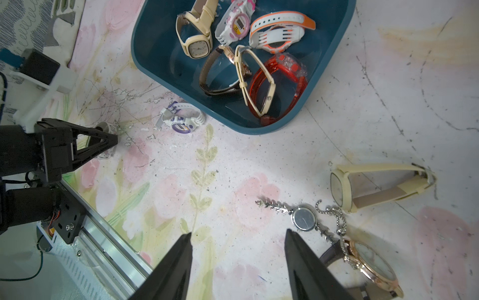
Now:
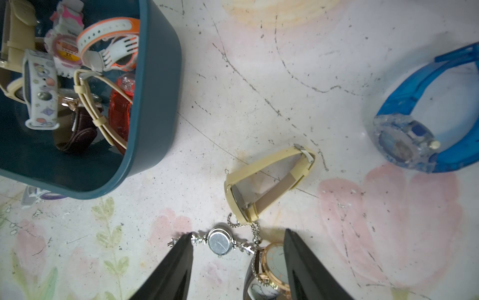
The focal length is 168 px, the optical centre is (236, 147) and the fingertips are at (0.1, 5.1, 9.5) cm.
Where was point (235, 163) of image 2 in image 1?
[341, 160]
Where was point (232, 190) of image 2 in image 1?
[348, 177]
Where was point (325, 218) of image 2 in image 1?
[418, 241]
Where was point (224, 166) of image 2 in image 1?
[330, 158]
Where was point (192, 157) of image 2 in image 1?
[301, 141]
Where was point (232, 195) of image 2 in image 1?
[348, 181]
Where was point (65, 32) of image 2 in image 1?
[244, 12]
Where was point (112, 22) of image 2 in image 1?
[292, 14]
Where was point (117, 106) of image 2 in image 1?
[258, 78]
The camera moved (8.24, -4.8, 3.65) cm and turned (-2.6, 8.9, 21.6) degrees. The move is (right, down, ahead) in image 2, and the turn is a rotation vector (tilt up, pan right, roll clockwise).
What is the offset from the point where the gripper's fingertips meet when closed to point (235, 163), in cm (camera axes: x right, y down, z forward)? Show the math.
Match in image 1: (341, 160)
Lens distortion: small
Without the rotation = (341, 160) rotated by (2.6, -8.9, -21.6) degrees = (305, 120)
Parallax in x = 305 - 235 = 70 px
Pixels from centre = 305 - 236 = 69 px
Depth = (focal length * move right - pixels from centre * move ahead) / parallax = (168 * 8.24 - 69 * 3.65) / 70 = (1384.32 - 251.85) / 70 = 1132.47 / 70 = 16.2 cm
Right of the camera = (x - centre x) * depth / focal length = (235 - 236) * 16.2 / 168 = -0.1 cm
Down from the camera = (y - centre y) * depth / focal length = (163 - 147) * 16.2 / 168 = 1.5 cm
From the fingertips = (right, down, depth) - fingertips = (-0.1, 1.5, 16.2) - (0.1, 5.1, 9.5) = (-0.2, -3.6, 6.7) cm
Would the fingertips close on that exact spot? no
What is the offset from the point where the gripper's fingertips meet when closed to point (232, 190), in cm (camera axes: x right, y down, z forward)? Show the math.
Match in image 1: (348, 177)
Lens distortion: small
Without the rotation = (348, 177) rotated by (2.6, -8.9, -21.6) degrees = (315, 132)
Parallax in x = 315 - 232 = 83 px
Pixels from centre = 315 - 236 = 79 px
Depth = (focal length * move right - pixels from centre * move ahead) / parallax = (168 * 8.24 - 79 * 3.65) / 83 = (1384.32 - 288.35) / 83 = 1095.97 / 83 = 13.2 cm
Right of the camera ≈ -0.3 cm
Down from the camera ≈ 3.1 cm
From the fingertips = (right, down, depth) - fingertips = (-0.3, 3.1, 13.2) - (0.1, 5.1, 9.5) = (-0.4, -2.0, 3.7) cm
Would the fingertips close on that exact spot? no
